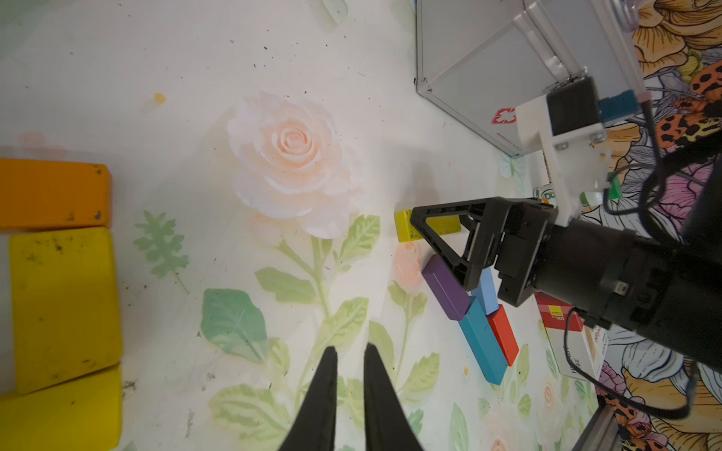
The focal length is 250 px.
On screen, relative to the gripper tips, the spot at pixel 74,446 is lower.
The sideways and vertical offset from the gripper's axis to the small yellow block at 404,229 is 2.0 inches to the right and 1.2 inches down.
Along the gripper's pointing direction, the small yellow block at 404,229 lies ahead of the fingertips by 6.0 inches.
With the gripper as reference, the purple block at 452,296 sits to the right.
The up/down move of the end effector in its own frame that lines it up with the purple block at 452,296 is 3.8 inches down.
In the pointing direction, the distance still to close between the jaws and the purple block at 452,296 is 5.3 inches.
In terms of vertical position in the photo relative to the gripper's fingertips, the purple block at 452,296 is further up.
